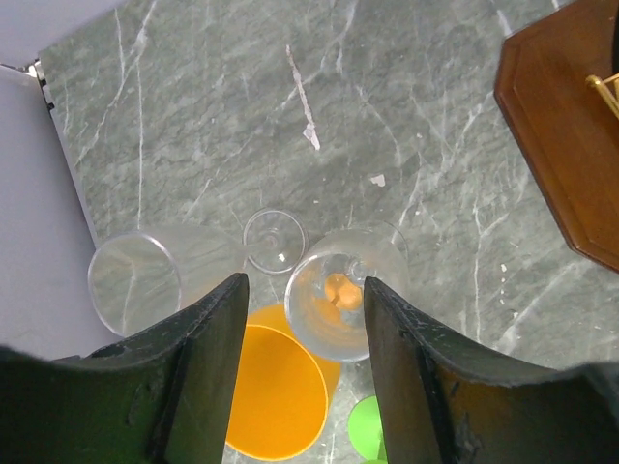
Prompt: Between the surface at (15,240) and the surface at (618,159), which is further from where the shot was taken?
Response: Seen from the camera, of the surface at (618,159) and the surface at (15,240) the further one is the surface at (15,240).

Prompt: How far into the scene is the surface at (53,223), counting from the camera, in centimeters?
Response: The surface at (53,223) lies at roughly 43.1 cm from the camera.

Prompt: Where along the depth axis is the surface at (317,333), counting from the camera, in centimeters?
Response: The estimated depth of the surface at (317,333) from the camera is 19.9 cm.

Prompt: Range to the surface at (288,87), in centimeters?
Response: The camera sees the surface at (288,87) at a depth of 36.6 cm.

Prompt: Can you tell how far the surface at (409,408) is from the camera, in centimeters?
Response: From the look of it, the surface at (409,408) is 7.6 cm from the camera.

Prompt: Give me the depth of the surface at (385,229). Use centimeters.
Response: The surface at (385,229) appears at a camera distance of 35.6 cm.

